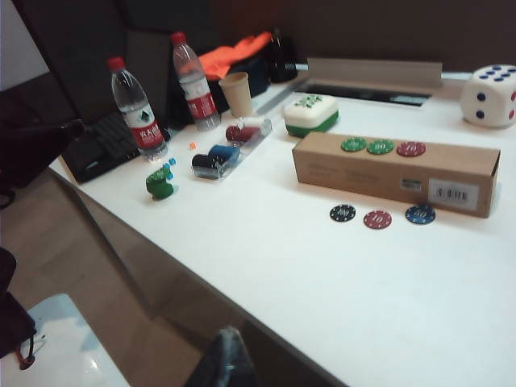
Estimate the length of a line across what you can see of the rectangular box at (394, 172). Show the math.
Physical span ≈ 28.9 cm
Edges: (294, 161), (495, 183)
Apparent span = √((495 − 294)² + (183 − 161)²) = 202 px
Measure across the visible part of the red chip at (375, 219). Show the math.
Physical span ≈ 3.7 cm
Edges: (364, 219), (391, 219)
Apparent span = 391 − 364 = 27 px
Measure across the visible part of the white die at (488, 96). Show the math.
Physical span ≈ 10.5 cm
Edges: (488, 66), (488, 126)
Apparent span = 126 − 66 = 60 px
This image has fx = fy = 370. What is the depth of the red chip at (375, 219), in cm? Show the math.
Depth = focal length × physical span / apparent span = 370 × 3.7 / 27 = 50.7 cm
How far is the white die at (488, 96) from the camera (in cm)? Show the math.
Depth = focal length × physical span / apparent span = 370 × 10.5 / 60 = 64.8 cm
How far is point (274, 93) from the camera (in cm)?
102.3
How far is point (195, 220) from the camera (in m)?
0.633
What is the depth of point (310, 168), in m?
0.616
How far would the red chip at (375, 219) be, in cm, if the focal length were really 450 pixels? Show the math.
Depth = focal length × physical span / apparent span = 450 × 3.7 / 27 = 61.7 cm
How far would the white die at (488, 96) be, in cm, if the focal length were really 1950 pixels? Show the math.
Depth = focal length × physical span / apparent span = 1950 × 10.5 / 60 = 341.2 cm
